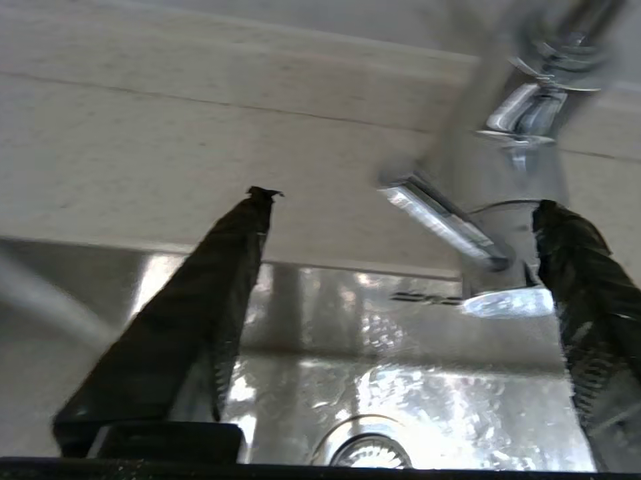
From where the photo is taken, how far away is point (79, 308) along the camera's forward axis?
280 mm

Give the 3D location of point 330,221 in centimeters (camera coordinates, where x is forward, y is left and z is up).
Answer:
(24.5, -0.7, 1.0)

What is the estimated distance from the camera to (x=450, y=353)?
14.49 inches

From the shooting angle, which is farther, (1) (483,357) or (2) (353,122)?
(1) (483,357)

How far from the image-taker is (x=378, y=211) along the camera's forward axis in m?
0.25

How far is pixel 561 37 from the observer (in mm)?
159

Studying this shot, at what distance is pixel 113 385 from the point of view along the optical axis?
7.0cm

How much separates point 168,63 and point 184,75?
0.035ft

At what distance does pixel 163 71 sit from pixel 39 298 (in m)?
0.15

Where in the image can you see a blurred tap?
(529, 113)

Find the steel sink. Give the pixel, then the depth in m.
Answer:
(342, 373), 0.399 m

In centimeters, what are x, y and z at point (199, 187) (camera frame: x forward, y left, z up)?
(24.4, 6.5, 2.9)

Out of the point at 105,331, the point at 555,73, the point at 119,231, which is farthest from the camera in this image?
the point at 105,331

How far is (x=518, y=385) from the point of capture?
15.76 inches

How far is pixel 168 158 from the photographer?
0.817 ft

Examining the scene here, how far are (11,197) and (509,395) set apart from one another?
410 millimetres

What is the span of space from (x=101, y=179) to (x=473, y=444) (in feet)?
1.20

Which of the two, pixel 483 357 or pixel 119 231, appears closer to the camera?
pixel 119 231

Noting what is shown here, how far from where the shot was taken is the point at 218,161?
252 millimetres
